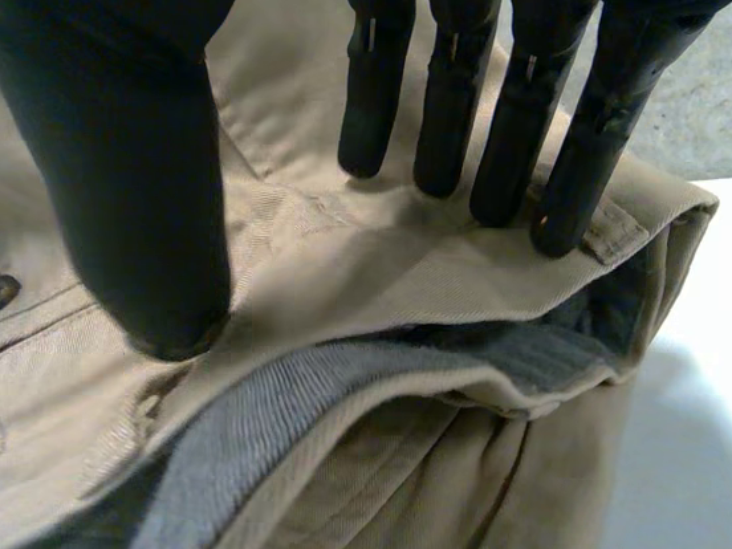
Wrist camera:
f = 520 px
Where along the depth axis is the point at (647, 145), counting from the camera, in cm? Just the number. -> 52.1
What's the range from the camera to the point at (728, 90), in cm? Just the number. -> 47.9
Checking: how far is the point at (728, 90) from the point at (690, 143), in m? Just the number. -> 0.054
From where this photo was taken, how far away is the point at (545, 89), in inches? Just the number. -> 5.0
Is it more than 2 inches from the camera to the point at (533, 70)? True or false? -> true
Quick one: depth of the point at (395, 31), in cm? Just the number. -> 13.5
